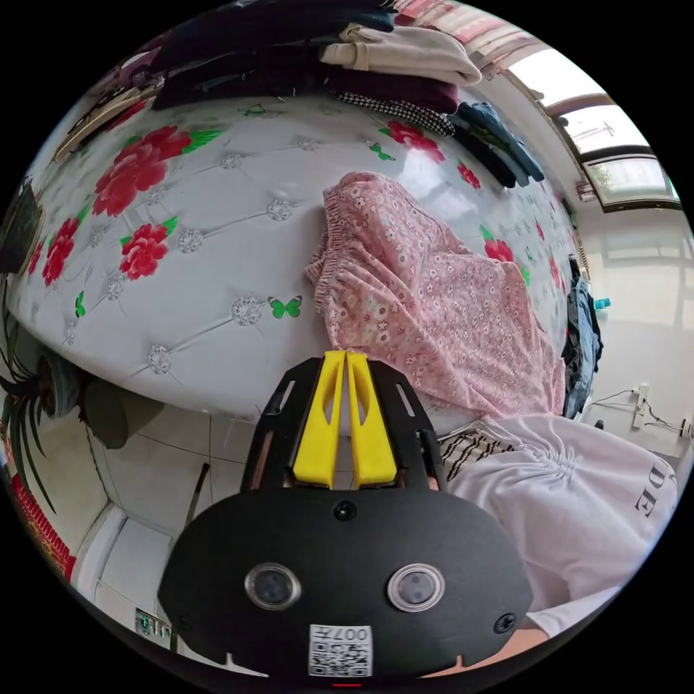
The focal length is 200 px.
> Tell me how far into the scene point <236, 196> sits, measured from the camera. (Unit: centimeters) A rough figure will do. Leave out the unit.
18
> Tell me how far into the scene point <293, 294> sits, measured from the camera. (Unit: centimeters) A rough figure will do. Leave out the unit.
22
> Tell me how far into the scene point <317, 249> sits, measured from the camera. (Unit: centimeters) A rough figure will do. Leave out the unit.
22
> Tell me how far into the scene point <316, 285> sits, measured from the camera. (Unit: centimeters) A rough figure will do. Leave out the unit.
21
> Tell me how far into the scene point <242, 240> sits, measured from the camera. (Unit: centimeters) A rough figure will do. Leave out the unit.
19
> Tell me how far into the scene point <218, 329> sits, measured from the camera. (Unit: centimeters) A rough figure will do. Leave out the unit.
19
